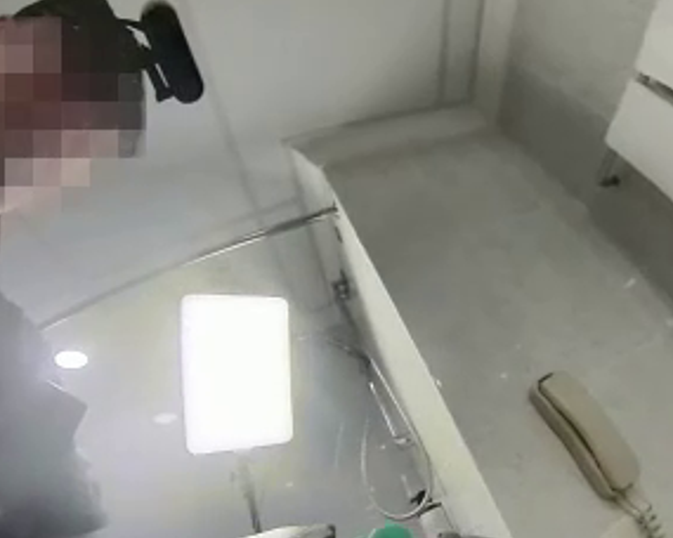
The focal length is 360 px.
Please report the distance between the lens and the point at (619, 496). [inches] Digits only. 14.0
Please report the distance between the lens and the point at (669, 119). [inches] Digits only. 17.4
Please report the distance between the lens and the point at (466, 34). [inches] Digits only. 35.9
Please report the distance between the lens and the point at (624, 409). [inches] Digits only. 18.0
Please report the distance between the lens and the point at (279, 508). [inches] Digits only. 35.8
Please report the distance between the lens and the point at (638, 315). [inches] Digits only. 22.4
